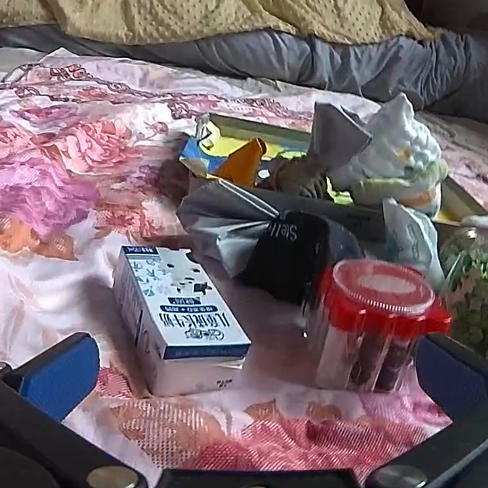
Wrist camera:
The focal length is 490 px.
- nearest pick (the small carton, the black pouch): The small carton
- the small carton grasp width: 62 mm
